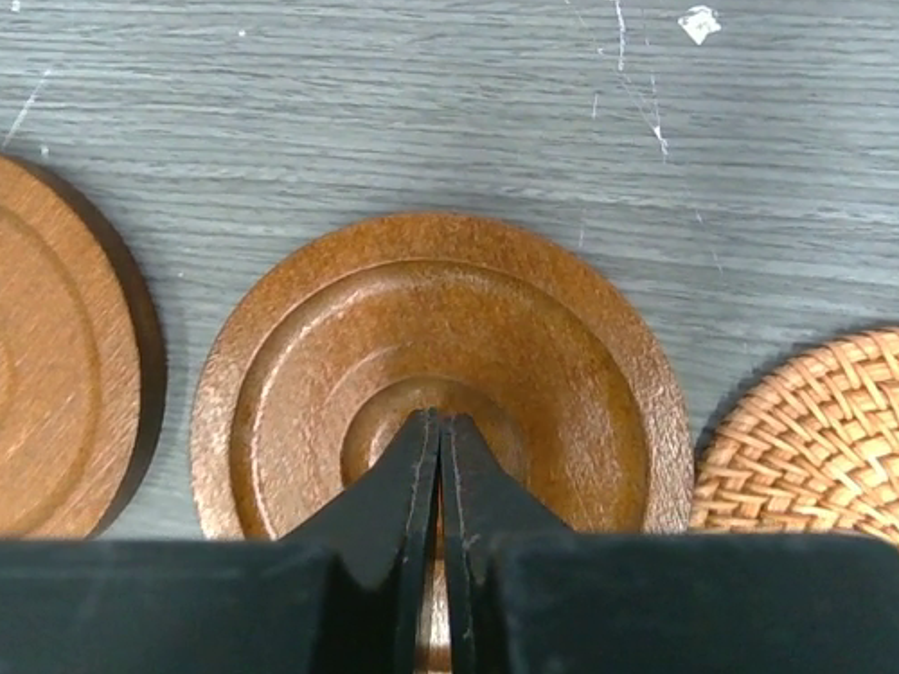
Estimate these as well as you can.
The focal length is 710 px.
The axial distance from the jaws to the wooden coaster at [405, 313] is 1.8 centimeters.
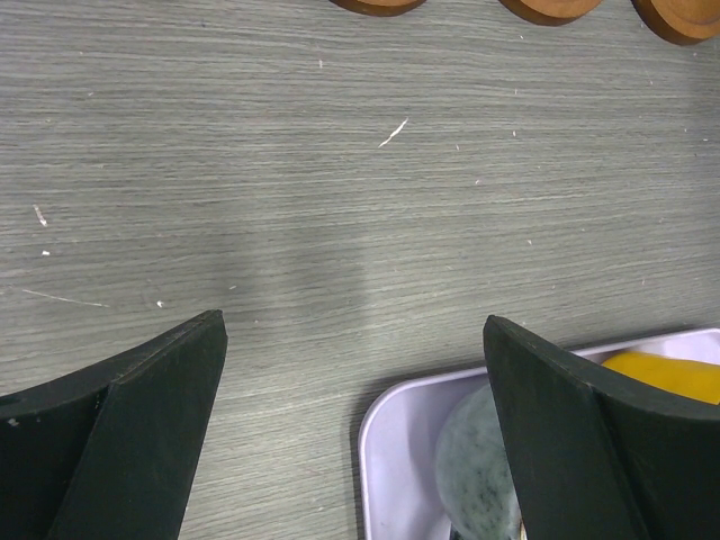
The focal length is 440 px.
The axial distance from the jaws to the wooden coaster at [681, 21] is 25.2 centimeters.
